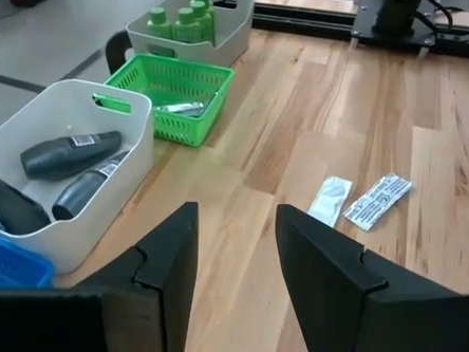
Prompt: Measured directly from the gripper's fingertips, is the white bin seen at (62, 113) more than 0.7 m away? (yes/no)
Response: No

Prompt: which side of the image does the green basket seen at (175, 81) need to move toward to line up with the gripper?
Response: Right

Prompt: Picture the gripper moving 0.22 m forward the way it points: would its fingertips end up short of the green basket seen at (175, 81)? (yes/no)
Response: Yes

